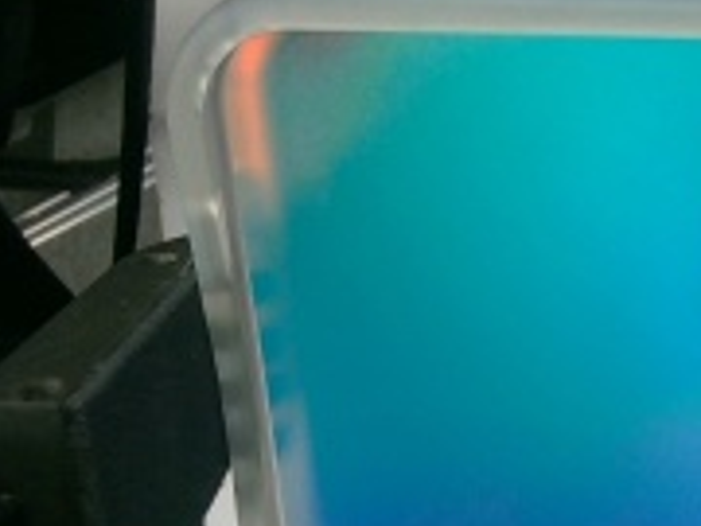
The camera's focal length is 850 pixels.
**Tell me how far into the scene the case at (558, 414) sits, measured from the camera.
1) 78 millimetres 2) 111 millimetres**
1

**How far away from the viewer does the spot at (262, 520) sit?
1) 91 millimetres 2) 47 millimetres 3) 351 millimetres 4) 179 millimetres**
1

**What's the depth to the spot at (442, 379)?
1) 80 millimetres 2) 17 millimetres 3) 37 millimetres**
1

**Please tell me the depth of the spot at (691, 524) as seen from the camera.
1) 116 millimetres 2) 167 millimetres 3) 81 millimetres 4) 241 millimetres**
3

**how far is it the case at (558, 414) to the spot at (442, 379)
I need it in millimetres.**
12 millimetres

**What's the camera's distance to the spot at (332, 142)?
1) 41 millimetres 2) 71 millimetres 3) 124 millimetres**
2

